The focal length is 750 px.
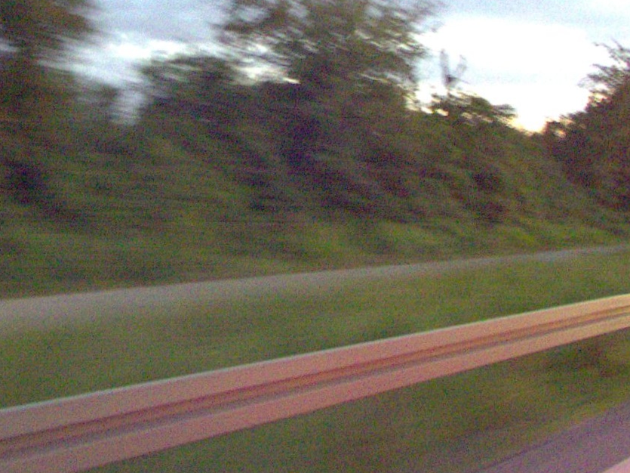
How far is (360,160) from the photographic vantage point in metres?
21.6

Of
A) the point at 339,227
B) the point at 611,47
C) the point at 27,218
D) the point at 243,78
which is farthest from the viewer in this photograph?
the point at 611,47

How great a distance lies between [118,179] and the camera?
582 inches

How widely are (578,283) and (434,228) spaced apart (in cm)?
930

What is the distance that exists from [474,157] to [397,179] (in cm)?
850

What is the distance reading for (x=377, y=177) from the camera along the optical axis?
21.8 metres

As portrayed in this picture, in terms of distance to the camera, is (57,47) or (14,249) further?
(57,47)

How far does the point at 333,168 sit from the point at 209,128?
351 centimetres

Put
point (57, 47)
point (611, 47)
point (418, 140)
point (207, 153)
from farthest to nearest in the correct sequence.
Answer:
point (611, 47), point (418, 140), point (207, 153), point (57, 47)

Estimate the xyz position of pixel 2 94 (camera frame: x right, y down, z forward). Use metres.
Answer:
(-6.51, -2.85, 14.78)

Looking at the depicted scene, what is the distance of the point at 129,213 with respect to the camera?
14.2 metres

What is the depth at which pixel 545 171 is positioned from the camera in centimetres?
3385

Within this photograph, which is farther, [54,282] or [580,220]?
[580,220]

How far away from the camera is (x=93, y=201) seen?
13.9 metres

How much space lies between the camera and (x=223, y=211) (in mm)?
16684

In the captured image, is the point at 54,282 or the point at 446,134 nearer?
the point at 54,282

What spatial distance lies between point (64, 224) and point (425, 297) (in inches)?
276

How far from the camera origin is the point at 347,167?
67.6 ft

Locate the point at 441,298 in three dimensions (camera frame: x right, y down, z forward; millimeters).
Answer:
(1461, 715, 9430)

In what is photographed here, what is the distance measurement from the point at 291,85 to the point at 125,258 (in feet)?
34.5

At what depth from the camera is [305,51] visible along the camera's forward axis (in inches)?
840

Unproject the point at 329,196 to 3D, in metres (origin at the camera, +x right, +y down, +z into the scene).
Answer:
(0.33, -1.01, 20.20)

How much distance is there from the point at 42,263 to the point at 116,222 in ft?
9.16
